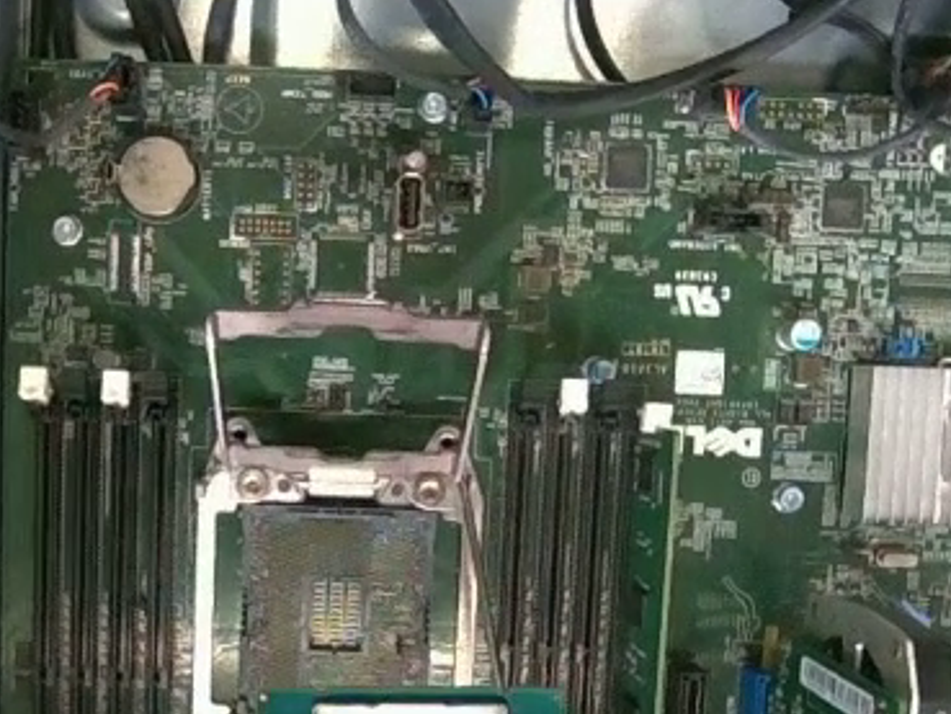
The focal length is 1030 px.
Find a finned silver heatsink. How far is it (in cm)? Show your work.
Position in the image: (939, 439)
Opposite edges: (938, 524), (942, 366)
Apparent size = sqrt((942 - 938)^2 + (524 - 366)^2) = 158 px
True size ≈ 4.2 cm
Depth = focal length * true size / apparent size = 1030 * 4.2 / 158 = 27.4 cm
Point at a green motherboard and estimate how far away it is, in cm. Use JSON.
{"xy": [666, 331], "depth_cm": 27.4}
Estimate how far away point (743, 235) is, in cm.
27.2
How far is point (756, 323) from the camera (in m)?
0.274
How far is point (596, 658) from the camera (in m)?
0.277
